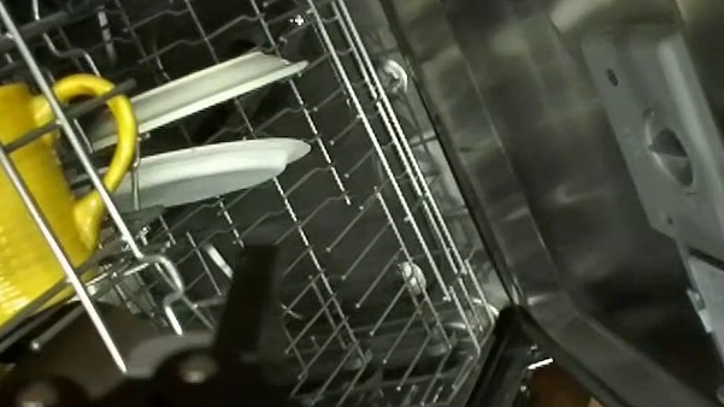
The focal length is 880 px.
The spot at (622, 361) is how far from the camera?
The depth is 27.4 inches.

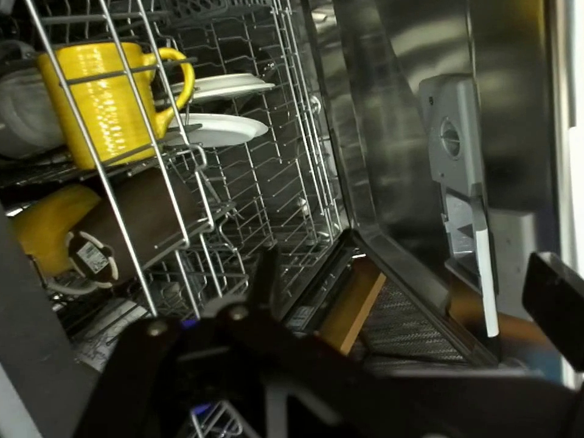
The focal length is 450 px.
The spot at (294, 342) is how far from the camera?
The depth is 3.7 inches.

